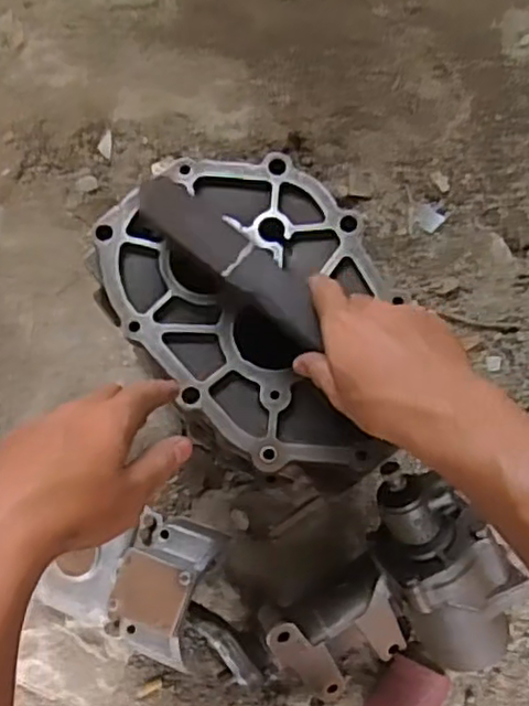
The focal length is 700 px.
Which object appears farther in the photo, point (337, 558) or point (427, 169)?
point (427, 169)

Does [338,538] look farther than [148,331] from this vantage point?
Yes

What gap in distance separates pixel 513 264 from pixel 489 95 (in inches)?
7.58

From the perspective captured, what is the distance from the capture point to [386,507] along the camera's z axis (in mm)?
598

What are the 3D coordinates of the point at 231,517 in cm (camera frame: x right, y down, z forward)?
(-3.4, 17.4, 72.3)

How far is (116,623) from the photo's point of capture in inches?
25.29

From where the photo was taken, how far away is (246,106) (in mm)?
813

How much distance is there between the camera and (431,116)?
83.4cm

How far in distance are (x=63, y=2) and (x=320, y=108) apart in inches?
12.04

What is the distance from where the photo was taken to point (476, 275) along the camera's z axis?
2.645ft

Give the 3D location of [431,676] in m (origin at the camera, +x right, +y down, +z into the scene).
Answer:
(0.170, 0.328, 0.690)

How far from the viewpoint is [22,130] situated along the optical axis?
2.639 feet

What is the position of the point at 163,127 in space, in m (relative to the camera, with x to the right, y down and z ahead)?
(-0.114, -0.246, 0.816)

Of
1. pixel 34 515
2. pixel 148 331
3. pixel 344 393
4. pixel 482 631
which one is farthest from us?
pixel 482 631

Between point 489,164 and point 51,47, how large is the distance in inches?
19.75

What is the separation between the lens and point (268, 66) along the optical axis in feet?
2.72

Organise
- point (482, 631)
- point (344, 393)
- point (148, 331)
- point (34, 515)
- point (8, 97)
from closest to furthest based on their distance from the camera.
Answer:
point (34, 515)
point (344, 393)
point (148, 331)
point (482, 631)
point (8, 97)

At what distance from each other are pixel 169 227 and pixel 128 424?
0.670 feet

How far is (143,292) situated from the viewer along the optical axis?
21.29 inches

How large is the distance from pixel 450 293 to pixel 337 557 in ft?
1.02

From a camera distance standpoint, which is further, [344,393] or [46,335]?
[46,335]

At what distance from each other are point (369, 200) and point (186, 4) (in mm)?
294

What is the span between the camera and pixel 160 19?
82.9 cm
